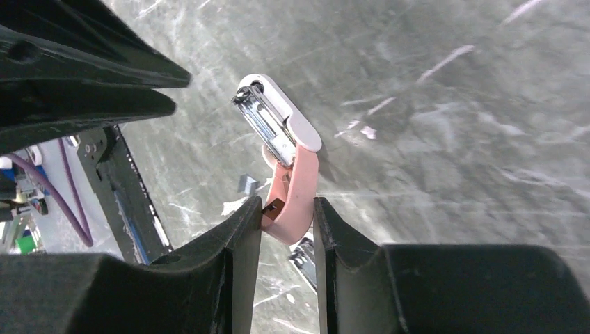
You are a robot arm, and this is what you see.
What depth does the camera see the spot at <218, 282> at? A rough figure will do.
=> I'd estimate 0.06 m.
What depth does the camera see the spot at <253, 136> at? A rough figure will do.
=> I'd estimate 0.22 m.
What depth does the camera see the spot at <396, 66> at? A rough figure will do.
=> I'd estimate 0.15 m.
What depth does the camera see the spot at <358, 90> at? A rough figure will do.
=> I'd estimate 0.17 m.
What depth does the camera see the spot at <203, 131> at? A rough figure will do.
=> I'd estimate 0.25 m.
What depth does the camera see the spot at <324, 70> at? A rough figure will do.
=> I'd estimate 0.18 m.
